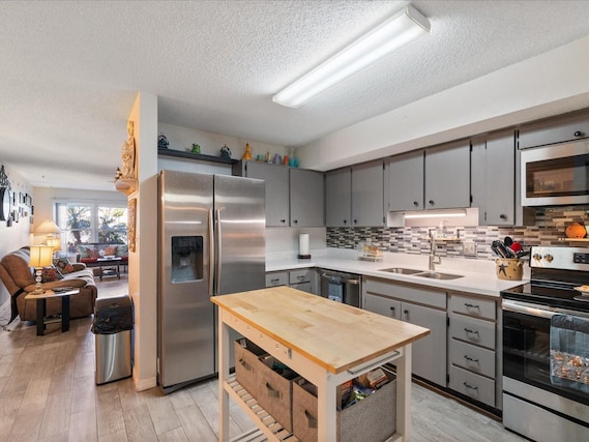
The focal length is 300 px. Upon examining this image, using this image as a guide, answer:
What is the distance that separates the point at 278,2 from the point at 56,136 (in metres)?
3.73

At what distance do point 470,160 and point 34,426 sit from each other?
3.81m

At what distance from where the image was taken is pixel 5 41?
1.85m

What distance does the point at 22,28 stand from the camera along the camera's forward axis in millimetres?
1729

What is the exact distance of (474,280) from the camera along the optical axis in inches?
94.8

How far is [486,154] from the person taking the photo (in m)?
2.44

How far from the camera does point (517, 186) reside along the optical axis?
2.27 metres

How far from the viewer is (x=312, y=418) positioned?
4.08 ft

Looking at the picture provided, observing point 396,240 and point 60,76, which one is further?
point 396,240

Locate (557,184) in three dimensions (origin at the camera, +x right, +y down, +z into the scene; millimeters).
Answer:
(1802, -248, 2041)

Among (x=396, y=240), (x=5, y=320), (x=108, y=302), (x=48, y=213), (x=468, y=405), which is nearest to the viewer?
(x=468, y=405)

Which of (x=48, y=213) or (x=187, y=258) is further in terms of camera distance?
(x=48, y=213)

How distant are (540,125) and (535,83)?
0.33m

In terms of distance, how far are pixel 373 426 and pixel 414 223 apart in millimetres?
2407

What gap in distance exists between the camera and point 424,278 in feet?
8.08

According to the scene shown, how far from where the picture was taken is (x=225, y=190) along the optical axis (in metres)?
2.77

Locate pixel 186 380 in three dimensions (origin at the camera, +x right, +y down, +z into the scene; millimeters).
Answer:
(-905, 1343, 2573)

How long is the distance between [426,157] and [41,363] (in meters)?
4.29

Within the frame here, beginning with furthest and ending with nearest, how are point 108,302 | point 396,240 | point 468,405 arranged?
point 396,240, point 108,302, point 468,405

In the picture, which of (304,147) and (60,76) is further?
(304,147)

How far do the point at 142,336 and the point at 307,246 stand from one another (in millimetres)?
2182

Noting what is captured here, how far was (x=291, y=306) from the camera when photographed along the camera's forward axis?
1676mm

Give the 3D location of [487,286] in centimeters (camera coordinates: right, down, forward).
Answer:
(139, 47, 216)
